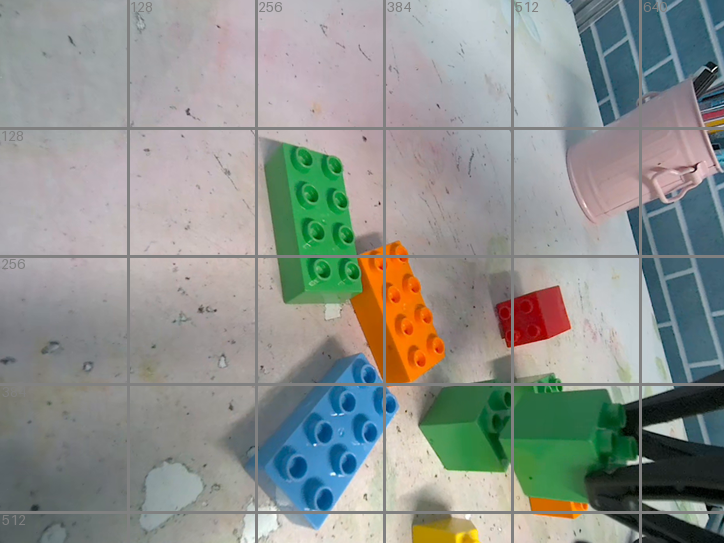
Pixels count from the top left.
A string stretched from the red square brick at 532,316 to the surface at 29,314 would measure 26.2 centimetres.
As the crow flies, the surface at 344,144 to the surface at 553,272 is 23.7 centimetres.
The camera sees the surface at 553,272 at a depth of 36.0 centimetres.
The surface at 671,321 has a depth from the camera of 56.6 centimetres.
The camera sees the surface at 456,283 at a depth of 26.2 centimetres.
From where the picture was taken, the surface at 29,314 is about 12.3 centimetres away.
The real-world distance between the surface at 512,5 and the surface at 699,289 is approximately 43.8 centimetres.
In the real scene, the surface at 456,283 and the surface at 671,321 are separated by 50.6 centimetres, point to point.
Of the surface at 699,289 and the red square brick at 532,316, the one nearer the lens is the red square brick at 532,316.
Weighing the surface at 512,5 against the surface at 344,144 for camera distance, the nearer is the surface at 344,144.
